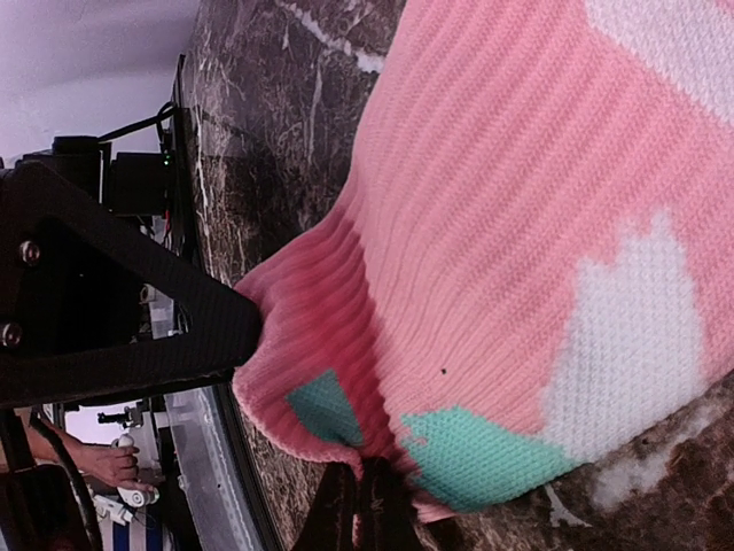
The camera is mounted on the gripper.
Pixel (291, 277) — depth (meters)? Roughly is fine.
0.10 m
Pixel (374, 33) — depth (meters)? Roughly is fine.
0.10 m
The pink fabric at (516, 230) — depth (meters)? Roughly is fine.
0.05 m
Pixel (223, 466) — depth (meters)? Roughly is fine.
0.26 m
